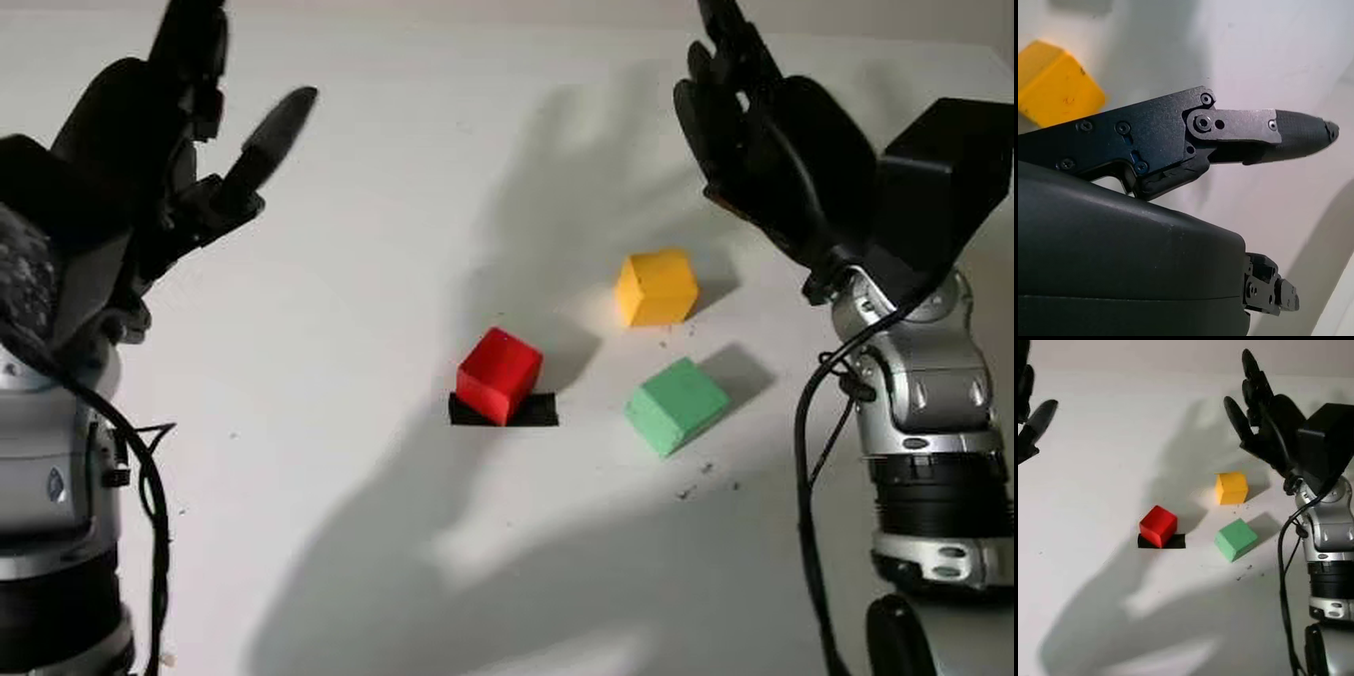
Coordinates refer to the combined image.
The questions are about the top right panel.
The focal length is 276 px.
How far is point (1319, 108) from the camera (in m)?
0.768
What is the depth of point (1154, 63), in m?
0.290
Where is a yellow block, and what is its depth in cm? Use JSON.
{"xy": [1045, 83], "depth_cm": 17.5}
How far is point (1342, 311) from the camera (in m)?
0.535
